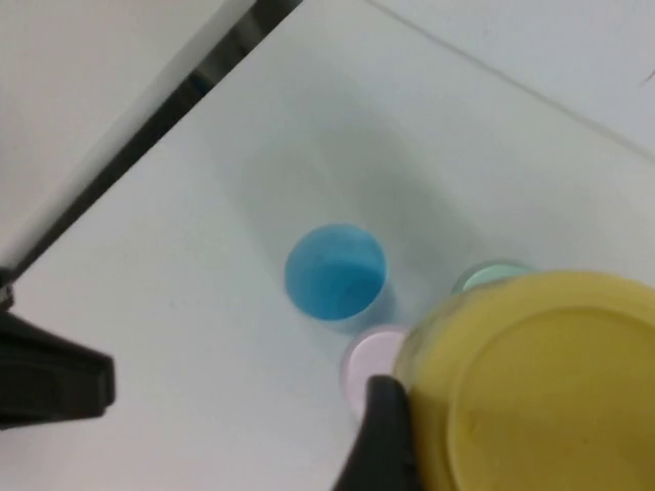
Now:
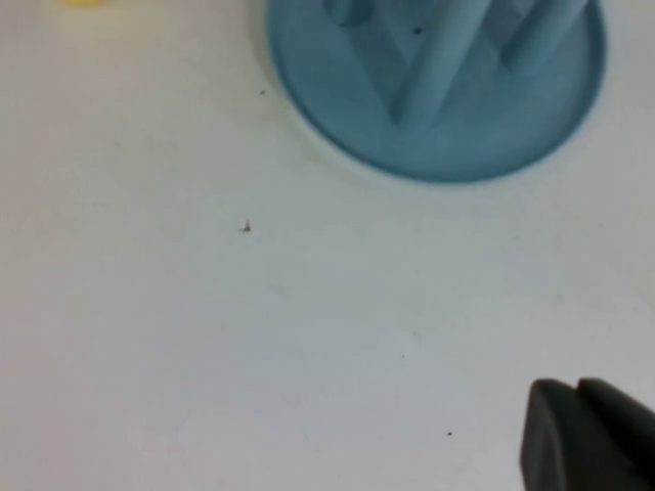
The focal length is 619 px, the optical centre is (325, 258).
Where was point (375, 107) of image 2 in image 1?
out of view
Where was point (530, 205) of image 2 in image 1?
out of view
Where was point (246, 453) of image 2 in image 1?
out of view
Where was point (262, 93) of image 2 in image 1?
out of view
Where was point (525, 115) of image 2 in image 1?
out of view
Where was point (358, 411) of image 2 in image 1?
out of view
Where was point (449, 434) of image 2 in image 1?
out of view
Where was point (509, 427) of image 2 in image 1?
out of view
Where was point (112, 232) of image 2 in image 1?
out of view
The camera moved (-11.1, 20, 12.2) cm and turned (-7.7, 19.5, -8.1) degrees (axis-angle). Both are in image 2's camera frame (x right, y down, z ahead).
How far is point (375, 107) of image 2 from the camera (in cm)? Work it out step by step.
Match in image 1: out of view, so can't triangulate
Estimated depth ≈ 33.7 cm
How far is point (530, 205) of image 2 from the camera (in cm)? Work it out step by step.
Match in image 1: out of view, so can't triangulate
Estimated depth ≈ 33.2 cm
